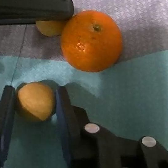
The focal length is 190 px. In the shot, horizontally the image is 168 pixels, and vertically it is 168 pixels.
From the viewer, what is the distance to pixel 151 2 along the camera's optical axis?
132 millimetres

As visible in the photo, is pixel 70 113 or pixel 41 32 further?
pixel 41 32

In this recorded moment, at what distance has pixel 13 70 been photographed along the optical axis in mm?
135

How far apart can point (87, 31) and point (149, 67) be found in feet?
0.15

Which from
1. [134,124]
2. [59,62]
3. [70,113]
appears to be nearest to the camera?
[70,113]

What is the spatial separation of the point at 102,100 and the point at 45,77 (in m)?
0.04

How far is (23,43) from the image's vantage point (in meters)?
0.14

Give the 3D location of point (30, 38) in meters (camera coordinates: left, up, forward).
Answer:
(0.043, 0.036, 0.144)

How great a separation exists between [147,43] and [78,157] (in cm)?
8.8

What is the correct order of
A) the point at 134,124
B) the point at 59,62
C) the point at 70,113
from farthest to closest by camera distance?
the point at 59,62, the point at 134,124, the point at 70,113

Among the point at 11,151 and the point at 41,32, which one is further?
the point at 41,32

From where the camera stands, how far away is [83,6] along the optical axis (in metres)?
0.15

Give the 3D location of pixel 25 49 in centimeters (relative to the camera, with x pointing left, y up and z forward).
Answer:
(4.5, 2.7, 14.1)

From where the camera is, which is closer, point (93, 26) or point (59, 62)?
point (93, 26)

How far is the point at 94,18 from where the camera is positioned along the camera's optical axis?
11.5 centimetres

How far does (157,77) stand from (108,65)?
0.03 m

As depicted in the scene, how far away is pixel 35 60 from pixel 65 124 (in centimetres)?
6.9

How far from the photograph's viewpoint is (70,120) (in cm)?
9.0

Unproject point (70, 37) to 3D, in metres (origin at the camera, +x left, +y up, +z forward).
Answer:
(0.008, 0.028, 0.113)

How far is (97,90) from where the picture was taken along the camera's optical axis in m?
0.13

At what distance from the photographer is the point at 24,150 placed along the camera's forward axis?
11.3 cm

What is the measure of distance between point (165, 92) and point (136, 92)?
0.77 inches

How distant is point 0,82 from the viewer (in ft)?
0.43
